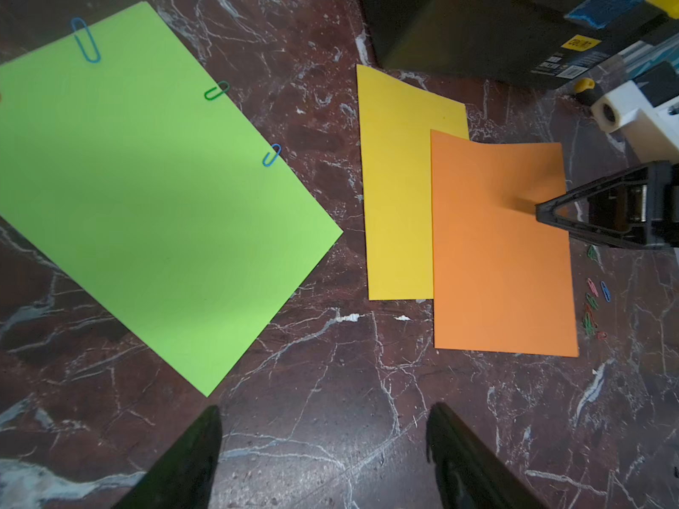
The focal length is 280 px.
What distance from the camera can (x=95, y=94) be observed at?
0.566ft

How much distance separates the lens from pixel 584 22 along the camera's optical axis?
0.273 meters

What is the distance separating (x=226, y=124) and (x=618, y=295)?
558 millimetres

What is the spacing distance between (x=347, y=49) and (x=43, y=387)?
32.7 cm

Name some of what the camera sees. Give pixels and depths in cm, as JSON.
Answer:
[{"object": "orange sheet", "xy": [497, 264], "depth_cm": 31.8}, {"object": "desk", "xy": [359, 374], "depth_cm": 22.6}, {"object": "lime green sheet", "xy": [117, 198], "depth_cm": 17.0}]

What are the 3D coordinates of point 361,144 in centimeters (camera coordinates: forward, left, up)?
(26.2, -2.0, 9.4)

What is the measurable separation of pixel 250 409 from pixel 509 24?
1.220 feet

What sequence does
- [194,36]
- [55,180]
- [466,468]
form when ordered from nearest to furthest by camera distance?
[466,468], [55,180], [194,36]

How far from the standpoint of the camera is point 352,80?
0.272 metres

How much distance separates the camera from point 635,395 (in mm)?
408

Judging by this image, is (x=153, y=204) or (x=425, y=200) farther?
(x=425, y=200)

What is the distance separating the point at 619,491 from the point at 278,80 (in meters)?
0.566

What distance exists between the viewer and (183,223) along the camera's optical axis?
0.185 meters

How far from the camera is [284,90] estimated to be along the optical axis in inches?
9.28

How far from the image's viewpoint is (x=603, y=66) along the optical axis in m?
0.553

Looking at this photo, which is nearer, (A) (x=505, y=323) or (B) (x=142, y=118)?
(B) (x=142, y=118)

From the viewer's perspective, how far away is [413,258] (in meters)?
0.269

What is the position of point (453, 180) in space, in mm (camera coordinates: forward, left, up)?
(311, -121, 74)
